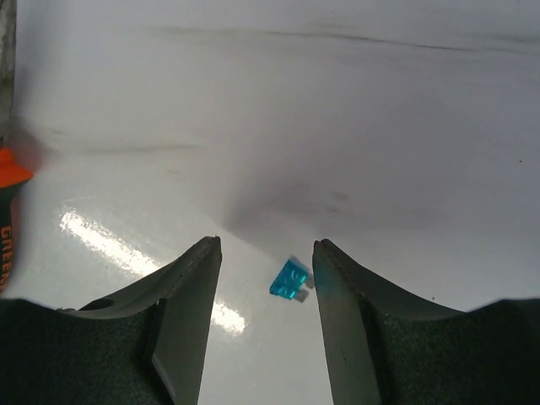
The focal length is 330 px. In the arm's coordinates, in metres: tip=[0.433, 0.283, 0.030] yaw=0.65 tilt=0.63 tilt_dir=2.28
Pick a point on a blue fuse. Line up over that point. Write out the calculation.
Blue fuse: at (293, 274)
Spot straight below the gripper: (262, 231)
Gap right in the image: about 0.016 m
Gap up in the image: about -0.024 m
Image right, in the arm's axes = (cos(yaw), sin(yaw)) = (cos(0.65), sin(0.65)) = (0.796, 0.605)
Image up, in the arm's axes = (-sin(yaw), cos(yaw)) = (-0.605, 0.796)
Move = gap right * image right + gap up * image up = 0.016 * (0.796, 0.605) + (-0.024) * (-0.605, 0.796) = (0.027, -0.009) m
Target = tip + move = (0.433, 0.283) + (0.027, -0.009) = (0.460, 0.274) m
Length of the move = sqrt(0.027^2 + (-0.009)^2) = 0.028 m
Lined up already (within 0.02 m)? 0.028 >= 0.02, so no
